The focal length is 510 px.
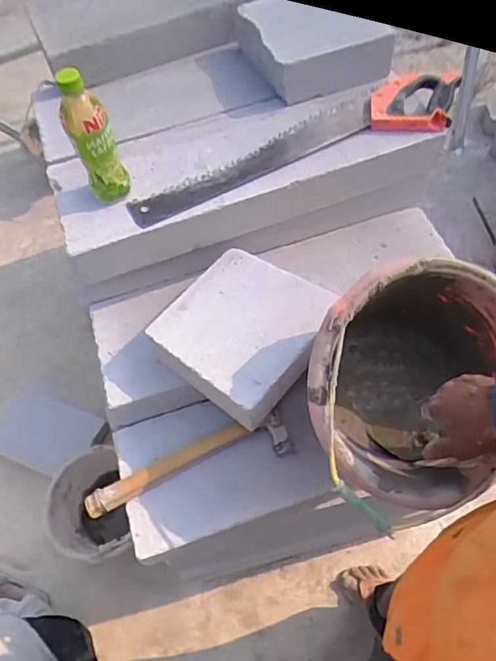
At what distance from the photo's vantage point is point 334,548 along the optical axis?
137.7 cm

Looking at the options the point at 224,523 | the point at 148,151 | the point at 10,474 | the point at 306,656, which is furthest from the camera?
the point at 10,474

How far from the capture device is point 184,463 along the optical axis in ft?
2.56

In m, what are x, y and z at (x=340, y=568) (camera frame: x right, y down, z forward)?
(0.242, 0.626, 1.351)

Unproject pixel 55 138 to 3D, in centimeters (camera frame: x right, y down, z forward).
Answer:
(-30.5, -30.4, 81.5)

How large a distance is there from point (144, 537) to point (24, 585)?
875 millimetres

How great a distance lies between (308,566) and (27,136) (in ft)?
6.17

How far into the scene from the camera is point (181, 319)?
2.459ft

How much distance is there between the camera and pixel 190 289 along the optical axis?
2.570 ft

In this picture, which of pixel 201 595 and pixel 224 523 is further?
pixel 201 595

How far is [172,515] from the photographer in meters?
0.76

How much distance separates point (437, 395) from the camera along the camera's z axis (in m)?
0.57

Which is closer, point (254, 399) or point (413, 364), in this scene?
point (254, 399)

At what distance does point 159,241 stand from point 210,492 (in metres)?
0.38

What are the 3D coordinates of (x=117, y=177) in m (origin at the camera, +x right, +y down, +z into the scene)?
(-0.187, -0.220, 0.739)

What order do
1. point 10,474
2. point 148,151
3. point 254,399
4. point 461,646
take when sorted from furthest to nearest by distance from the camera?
1. point 10,474
2. point 148,151
3. point 254,399
4. point 461,646

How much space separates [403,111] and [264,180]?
269mm

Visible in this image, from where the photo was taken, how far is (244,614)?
4.331 feet

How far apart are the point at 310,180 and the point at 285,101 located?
180mm

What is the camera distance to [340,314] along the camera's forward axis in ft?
1.96

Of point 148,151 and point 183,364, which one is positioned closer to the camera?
point 183,364

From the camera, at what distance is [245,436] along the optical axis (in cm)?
78.9

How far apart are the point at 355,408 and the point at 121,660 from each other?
3.216 ft
